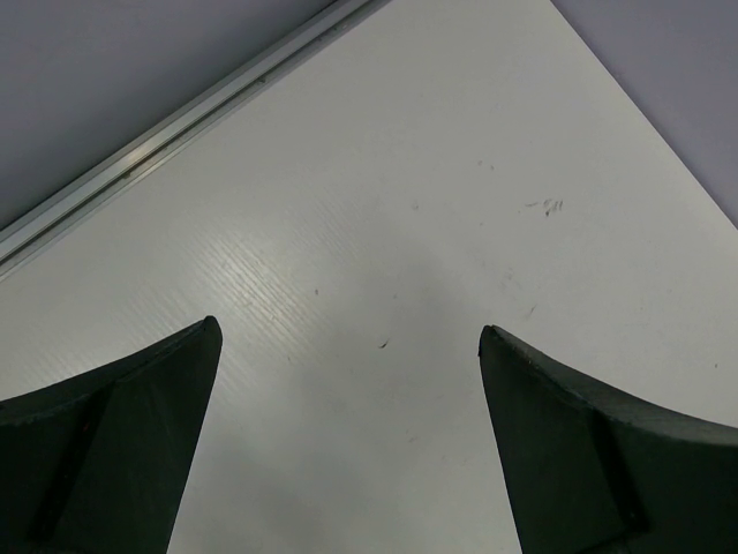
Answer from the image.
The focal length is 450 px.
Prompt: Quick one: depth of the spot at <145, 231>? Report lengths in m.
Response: Around 0.33 m.

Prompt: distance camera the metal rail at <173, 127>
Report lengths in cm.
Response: Around 37 cm.

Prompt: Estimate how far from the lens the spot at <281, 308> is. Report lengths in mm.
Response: Around 351 mm.

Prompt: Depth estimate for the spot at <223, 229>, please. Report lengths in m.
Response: Around 0.35 m.

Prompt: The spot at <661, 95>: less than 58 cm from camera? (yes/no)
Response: Yes.

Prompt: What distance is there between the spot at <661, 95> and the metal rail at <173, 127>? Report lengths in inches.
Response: Around 18 in.

